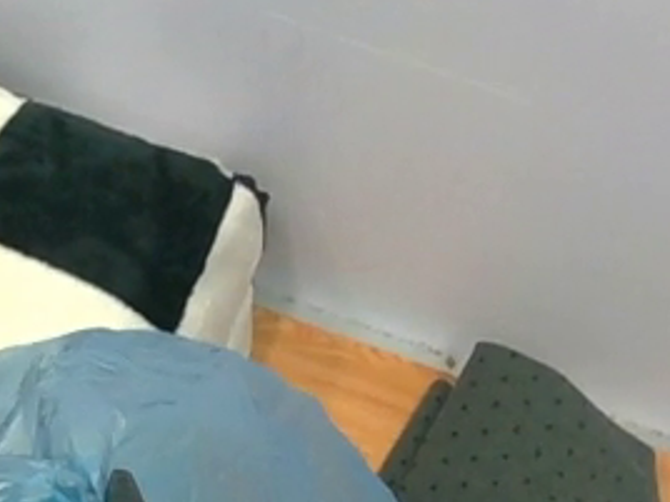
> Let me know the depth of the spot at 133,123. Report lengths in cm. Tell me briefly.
81.3 cm.
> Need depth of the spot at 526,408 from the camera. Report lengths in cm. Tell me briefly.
Depth: 80.1 cm.
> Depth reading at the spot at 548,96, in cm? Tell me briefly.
Roughly 73.0 cm from the viewpoint.
